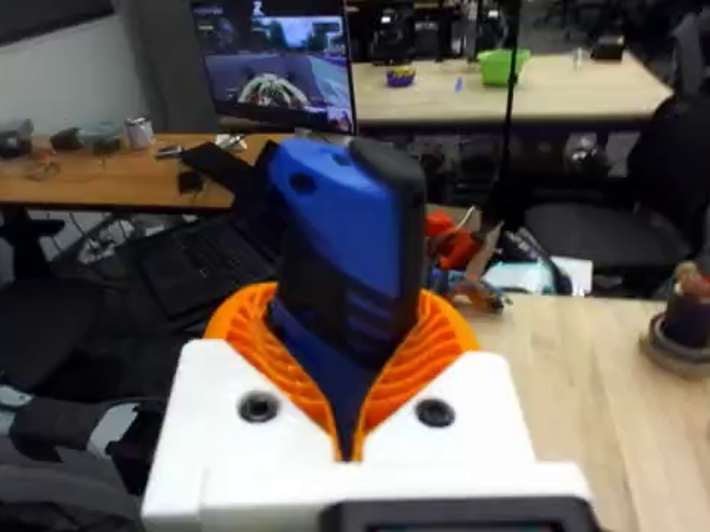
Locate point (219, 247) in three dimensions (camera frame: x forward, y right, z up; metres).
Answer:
(1.162, -0.294, 0.040)

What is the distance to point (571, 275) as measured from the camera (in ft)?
3.980

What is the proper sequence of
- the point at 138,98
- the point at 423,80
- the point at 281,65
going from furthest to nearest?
the point at 138,98, the point at 423,80, the point at 281,65

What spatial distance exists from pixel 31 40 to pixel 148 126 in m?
1.017

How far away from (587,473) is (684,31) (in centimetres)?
272.1

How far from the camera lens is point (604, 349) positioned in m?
0.873

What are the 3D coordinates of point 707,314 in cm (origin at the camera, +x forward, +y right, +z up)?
(80.7, 51.0, -6.9)

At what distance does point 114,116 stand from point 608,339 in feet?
9.769

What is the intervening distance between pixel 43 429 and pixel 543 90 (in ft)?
7.896

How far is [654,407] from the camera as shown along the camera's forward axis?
30.38 inches

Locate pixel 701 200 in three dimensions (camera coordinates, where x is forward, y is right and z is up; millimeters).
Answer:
(1797, 1120, 214)

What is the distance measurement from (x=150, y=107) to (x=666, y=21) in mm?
4566

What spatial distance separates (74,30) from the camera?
106.91 inches

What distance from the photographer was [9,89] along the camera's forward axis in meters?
2.328

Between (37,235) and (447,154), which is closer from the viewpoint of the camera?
(37,235)

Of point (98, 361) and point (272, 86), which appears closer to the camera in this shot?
point (272, 86)

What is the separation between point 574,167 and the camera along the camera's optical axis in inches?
102.03

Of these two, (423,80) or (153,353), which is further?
(423,80)

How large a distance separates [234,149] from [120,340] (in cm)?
102.3

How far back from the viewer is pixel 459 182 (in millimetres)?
2929

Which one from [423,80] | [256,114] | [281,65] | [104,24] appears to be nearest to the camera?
[281,65]

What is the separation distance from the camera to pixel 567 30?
5649 mm

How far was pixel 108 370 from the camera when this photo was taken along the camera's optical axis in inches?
84.83
